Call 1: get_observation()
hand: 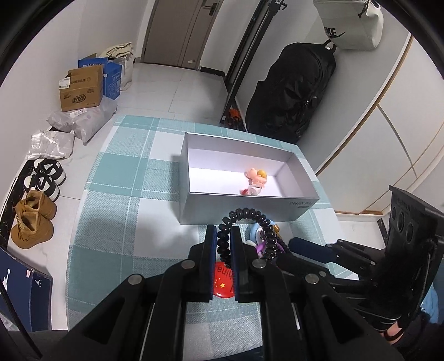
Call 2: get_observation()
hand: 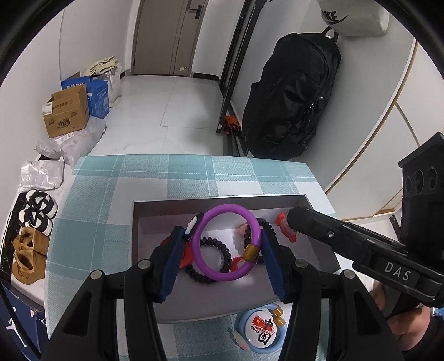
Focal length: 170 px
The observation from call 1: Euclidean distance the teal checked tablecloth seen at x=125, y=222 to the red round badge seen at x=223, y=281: 12.5 cm
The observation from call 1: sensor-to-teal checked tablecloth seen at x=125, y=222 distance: 16.8 cm
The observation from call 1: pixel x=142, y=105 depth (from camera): 103.8 cm
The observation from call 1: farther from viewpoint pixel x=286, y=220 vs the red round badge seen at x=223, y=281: Pixel x=286, y=220
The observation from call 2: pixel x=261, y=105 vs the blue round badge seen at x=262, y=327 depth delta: 33.6 cm
